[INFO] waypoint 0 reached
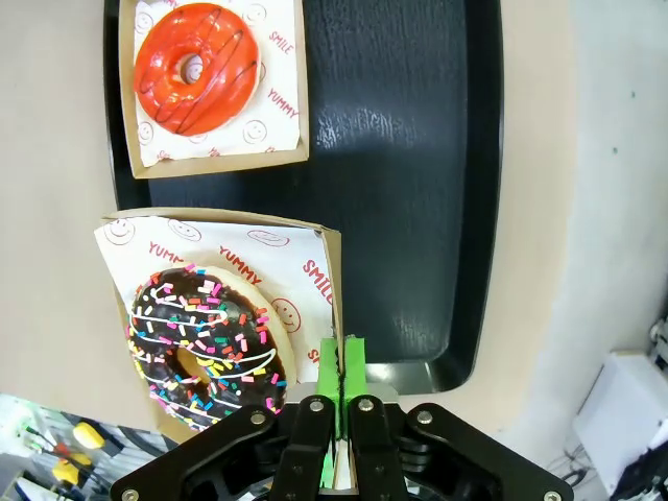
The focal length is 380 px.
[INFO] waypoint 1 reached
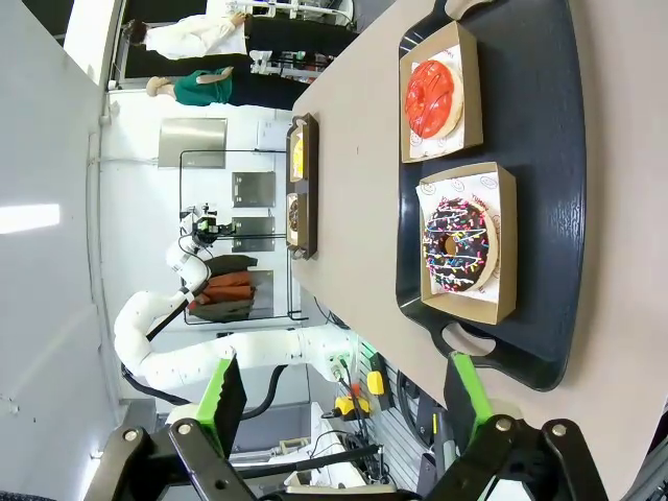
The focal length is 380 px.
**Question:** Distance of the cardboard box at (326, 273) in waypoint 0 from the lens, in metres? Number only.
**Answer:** 0.148

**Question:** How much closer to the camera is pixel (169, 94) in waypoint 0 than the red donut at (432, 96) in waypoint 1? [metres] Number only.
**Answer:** 0.170

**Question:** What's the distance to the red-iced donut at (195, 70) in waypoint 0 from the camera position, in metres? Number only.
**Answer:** 0.225

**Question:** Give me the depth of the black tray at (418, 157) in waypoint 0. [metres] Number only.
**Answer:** 0.268

